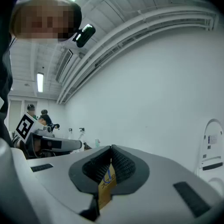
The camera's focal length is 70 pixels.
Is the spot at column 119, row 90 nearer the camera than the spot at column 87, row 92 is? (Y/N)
Y

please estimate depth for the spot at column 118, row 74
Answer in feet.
4 ft

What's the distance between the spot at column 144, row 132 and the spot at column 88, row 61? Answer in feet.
7 ft

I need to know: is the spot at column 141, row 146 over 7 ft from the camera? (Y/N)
N

